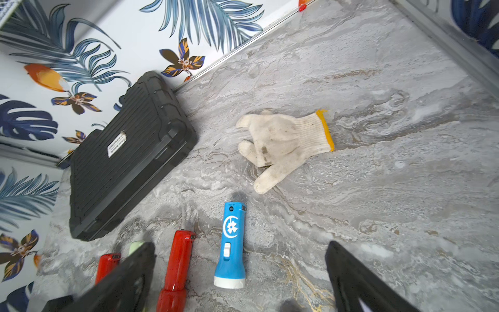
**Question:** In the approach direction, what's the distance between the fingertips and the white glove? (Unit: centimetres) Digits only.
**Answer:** 22.5

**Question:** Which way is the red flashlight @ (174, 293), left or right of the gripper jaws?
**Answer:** left

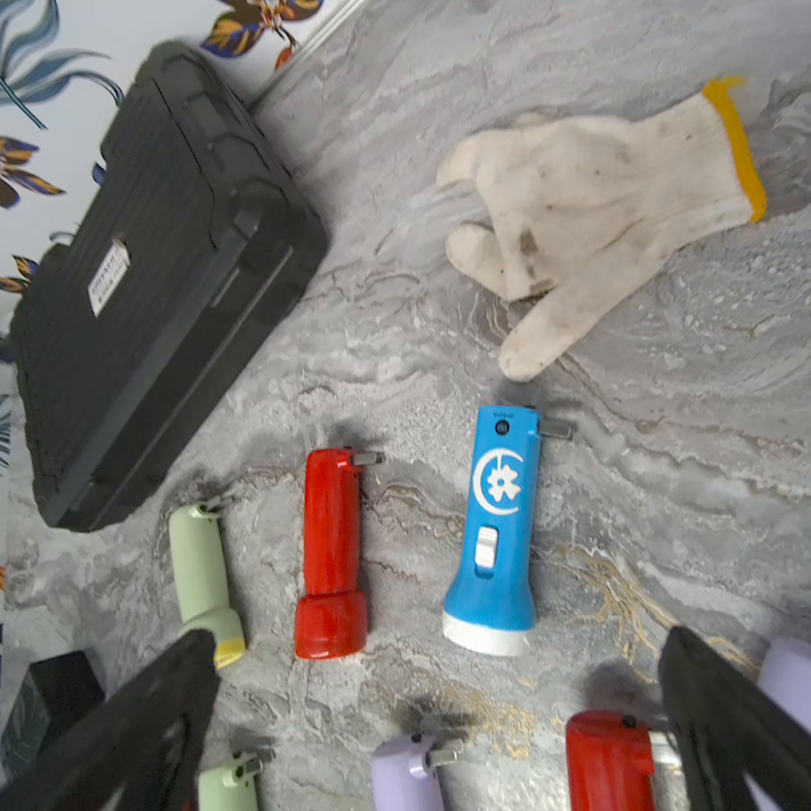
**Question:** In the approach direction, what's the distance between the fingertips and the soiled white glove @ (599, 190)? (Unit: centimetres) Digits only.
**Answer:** 20.7

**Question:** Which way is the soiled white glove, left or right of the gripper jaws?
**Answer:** right

